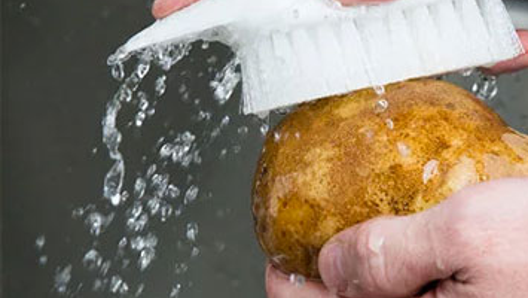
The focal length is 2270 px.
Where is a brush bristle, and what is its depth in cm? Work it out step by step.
Pixel: (375, 49)
Edge pixels: (244, 76), (512, 26)
Span in the image = sqrt((512 - 244)^2 + (76 - 26)^2) = 273 px
Actual span ≈ 7.8 cm
Depth = focal length * actual span / span in the image = 2270 * 7.8 / 273 = 64.9 cm
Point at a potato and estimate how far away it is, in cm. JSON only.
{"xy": [390, 163], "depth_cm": 62.9}
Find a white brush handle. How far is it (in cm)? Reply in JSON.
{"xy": [316, 9], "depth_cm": 64.6}
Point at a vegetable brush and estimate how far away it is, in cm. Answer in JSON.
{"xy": [350, 36], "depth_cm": 65.4}
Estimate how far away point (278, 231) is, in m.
0.64
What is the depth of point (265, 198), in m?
0.65
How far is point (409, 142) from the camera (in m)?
0.63
